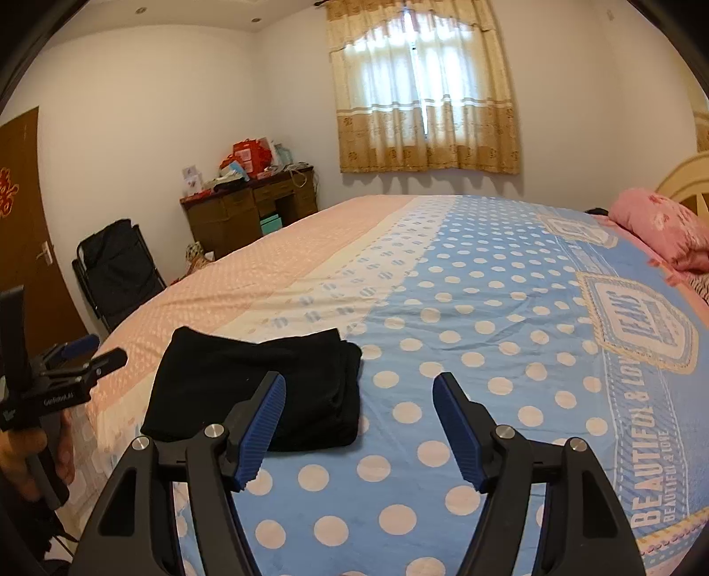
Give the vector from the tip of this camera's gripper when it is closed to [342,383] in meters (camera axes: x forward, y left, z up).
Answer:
(0.154, 0.016, -0.048)

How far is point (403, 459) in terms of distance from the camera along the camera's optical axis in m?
0.226

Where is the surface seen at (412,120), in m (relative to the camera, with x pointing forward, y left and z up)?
(1.805, -0.457, 1.497)

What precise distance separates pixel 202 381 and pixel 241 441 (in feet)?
0.945

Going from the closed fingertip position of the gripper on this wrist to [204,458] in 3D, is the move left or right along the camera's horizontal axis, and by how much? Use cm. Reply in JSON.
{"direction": "left", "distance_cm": 4.3}

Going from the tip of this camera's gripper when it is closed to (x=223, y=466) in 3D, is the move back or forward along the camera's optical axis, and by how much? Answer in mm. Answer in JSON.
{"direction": "back", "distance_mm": 70}

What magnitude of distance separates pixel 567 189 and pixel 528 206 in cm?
104.5

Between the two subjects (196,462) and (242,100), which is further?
(242,100)

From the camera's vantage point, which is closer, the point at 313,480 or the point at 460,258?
the point at 313,480

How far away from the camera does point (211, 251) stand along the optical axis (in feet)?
6.394

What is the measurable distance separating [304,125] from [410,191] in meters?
1.268

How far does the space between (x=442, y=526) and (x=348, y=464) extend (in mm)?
109

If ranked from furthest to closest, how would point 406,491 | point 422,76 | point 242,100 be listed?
point 242,100, point 422,76, point 406,491

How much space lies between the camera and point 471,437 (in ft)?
0.230

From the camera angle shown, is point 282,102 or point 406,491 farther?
point 282,102

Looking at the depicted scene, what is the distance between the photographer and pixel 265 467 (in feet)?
0.758

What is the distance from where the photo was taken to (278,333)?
16.89 inches

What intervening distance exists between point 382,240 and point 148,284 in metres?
1.689

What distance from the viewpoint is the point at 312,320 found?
0.449 m

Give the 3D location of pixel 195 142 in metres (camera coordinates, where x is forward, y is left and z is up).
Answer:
(1.753, 1.412, 1.420)

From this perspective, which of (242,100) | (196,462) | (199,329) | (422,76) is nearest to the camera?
(196,462)

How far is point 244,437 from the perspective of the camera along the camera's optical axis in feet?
0.228

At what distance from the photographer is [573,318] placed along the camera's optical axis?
0.347 metres

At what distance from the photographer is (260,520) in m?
0.180

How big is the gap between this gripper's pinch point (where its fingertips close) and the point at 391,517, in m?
0.156

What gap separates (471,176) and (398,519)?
7.545 ft

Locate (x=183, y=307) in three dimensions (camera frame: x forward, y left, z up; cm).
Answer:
(52.2, 38.9, -0.5)
